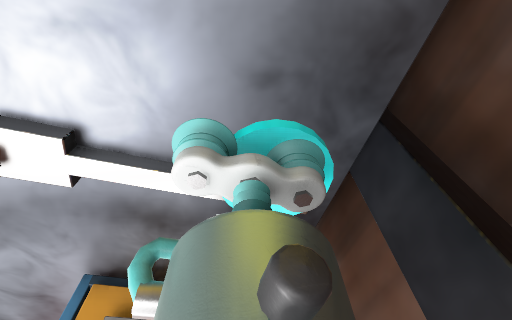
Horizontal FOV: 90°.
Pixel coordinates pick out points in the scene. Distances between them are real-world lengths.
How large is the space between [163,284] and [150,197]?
0.23 meters

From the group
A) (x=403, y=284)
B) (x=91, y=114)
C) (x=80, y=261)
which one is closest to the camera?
(x=91, y=114)

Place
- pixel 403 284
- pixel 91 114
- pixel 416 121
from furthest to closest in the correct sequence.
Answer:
pixel 416 121, pixel 403 284, pixel 91 114

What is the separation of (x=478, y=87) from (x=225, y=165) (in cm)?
22.6

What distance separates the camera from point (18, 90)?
0.20m

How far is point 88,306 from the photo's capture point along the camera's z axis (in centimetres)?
31.8

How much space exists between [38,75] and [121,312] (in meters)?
0.29

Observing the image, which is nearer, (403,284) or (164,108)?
(164,108)

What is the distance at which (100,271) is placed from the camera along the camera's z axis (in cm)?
35.3

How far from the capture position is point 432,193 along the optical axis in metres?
0.16

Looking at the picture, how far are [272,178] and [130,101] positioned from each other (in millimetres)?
160

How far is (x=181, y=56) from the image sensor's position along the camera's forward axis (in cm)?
19.2

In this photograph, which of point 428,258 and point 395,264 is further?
point 395,264

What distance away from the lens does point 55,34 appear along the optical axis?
0.596ft

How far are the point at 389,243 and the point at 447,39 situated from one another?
0.21 m

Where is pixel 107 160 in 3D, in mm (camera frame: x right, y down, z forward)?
(-132, 0, 227)

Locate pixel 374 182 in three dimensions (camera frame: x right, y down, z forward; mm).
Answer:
(101, 19, 218)

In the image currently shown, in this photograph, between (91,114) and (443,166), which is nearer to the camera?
(443,166)

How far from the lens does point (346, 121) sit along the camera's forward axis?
227 millimetres

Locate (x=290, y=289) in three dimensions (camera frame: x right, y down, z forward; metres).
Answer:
(0.006, 0.021, 0.041)

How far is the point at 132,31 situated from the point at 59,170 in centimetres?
14.2

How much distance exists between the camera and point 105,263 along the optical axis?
34.3 cm

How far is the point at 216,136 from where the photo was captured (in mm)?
122
